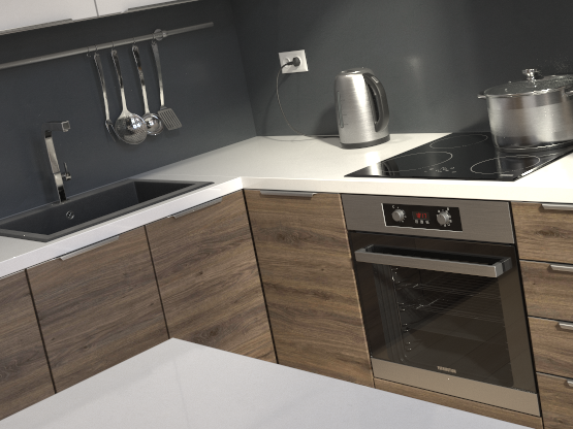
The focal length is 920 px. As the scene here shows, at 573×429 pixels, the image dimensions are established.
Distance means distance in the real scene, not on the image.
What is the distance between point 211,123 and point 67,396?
230cm

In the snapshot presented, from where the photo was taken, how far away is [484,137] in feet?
9.50

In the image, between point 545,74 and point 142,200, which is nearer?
point 545,74

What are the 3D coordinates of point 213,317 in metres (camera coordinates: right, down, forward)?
(-0.24, 0.33, 3.01)

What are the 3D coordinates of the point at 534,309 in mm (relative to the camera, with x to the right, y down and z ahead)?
(631, 242, 2338)

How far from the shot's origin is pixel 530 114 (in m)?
2.53

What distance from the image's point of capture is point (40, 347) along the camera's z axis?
8.55 feet

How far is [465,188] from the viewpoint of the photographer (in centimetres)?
238

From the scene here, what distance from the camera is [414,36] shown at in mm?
3107

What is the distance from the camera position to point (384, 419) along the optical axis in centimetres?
122

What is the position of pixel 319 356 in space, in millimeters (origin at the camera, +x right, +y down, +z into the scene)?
(109, 462, 3033)

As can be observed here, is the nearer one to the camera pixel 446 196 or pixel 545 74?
pixel 446 196

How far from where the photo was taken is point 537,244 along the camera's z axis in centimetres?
227

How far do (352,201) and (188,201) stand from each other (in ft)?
1.80

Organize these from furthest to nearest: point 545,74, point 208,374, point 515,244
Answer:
point 545,74
point 515,244
point 208,374

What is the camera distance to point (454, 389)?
2.63 m

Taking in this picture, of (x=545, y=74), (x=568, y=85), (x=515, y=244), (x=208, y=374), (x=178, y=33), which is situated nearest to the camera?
(x=208, y=374)

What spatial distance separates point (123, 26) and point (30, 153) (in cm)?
60

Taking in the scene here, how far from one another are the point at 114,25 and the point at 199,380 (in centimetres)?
221

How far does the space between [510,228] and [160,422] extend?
4.12 ft

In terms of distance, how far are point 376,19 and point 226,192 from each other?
2.72 feet

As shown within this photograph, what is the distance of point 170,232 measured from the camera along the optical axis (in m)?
2.88

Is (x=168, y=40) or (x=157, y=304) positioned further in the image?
(x=168, y=40)
